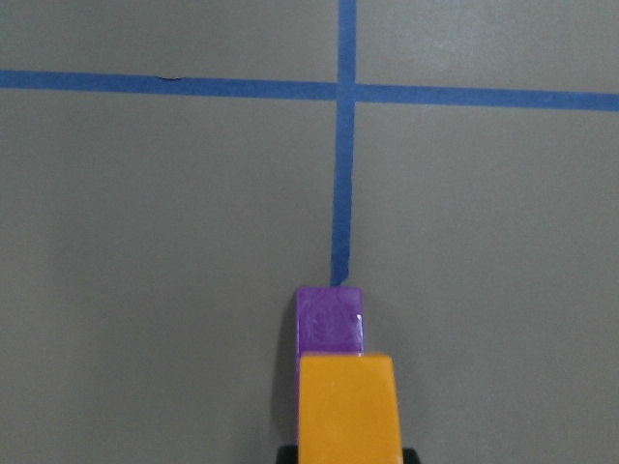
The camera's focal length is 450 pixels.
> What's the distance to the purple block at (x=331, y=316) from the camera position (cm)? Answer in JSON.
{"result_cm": 20.2}
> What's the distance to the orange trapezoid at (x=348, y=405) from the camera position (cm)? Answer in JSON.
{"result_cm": 14.8}
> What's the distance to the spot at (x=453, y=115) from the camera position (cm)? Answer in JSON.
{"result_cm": 24.2}
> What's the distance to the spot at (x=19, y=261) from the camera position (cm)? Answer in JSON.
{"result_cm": 23.3}
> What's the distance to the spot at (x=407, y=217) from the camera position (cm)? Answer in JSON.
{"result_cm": 23.7}
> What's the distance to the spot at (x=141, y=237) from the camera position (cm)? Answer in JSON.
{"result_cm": 23.4}
